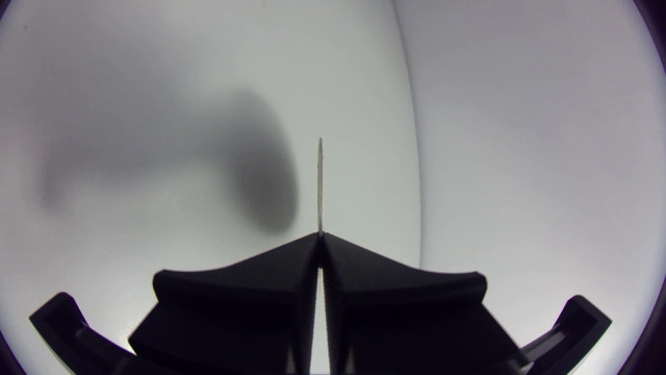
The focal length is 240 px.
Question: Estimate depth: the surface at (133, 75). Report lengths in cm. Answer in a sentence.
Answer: The z-distance from the camera to the surface at (133, 75) is 9.7 cm.

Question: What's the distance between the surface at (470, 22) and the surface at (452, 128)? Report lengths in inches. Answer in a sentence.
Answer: The straight-line distance between the surface at (470, 22) and the surface at (452, 128) is 14.3 in.

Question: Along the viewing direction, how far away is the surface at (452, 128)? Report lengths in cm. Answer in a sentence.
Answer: The range from the camera to the surface at (452, 128) is 59.0 cm.

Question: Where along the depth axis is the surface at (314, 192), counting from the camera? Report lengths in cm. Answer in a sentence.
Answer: The surface at (314, 192) has a depth from the camera of 24.0 cm.

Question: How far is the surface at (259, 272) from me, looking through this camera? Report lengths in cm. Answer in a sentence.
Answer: The surface at (259, 272) appears at a camera distance of 6.7 cm.

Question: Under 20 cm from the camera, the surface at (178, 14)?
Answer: yes

